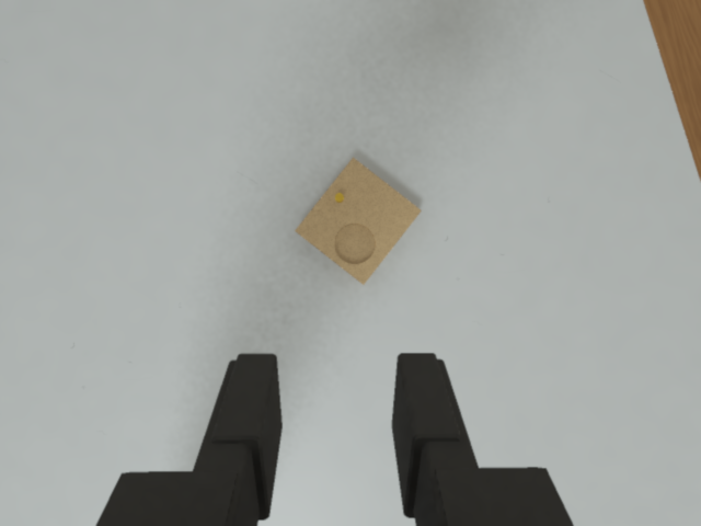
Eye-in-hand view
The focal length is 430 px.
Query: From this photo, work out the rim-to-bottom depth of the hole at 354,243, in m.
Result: Approximately 0.005 m
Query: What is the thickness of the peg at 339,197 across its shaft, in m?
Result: Approximately 0.007 m
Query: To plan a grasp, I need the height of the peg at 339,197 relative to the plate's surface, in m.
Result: Approximately 0.007 m
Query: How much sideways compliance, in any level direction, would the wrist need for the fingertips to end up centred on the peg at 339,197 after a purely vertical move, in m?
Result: Approximately 0.099 m
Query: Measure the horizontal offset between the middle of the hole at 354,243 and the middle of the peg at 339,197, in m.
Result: Approximately 0.042 m
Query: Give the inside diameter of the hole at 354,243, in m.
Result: Approximately 0.036 m
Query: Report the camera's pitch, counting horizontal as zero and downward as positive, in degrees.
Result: Approximately 88°
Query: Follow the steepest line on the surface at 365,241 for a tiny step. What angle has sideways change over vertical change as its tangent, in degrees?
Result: Approximately 90°
